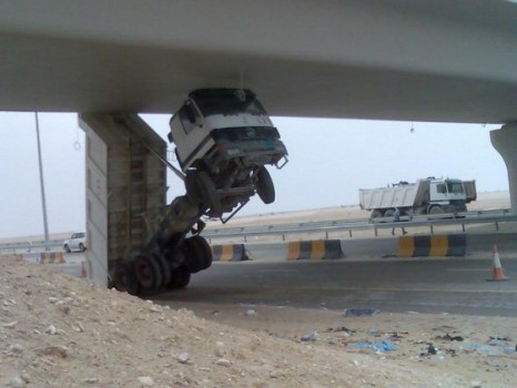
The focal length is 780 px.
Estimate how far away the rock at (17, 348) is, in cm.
593.0
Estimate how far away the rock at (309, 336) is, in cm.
1160.2
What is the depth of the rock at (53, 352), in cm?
602.3
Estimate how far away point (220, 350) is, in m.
7.135
